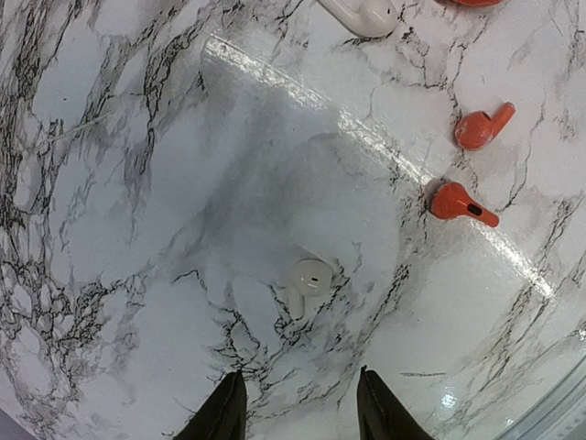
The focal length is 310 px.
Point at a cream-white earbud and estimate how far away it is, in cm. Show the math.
Location: (309, 280)
Endpoints: (289, 286), (327, 293)
Size in pixels = √((327 − 289)² + (293 − 286)²) = 39 px
True size ≈ 1.7 cm
Depth = focal length × true size / size in pixels = 310 × 1.7 / 39 = 13.5 cm
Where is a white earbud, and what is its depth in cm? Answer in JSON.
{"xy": [375, 18], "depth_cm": 9.0}
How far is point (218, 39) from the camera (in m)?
0.106
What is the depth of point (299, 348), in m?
0.148
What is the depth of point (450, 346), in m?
0.144
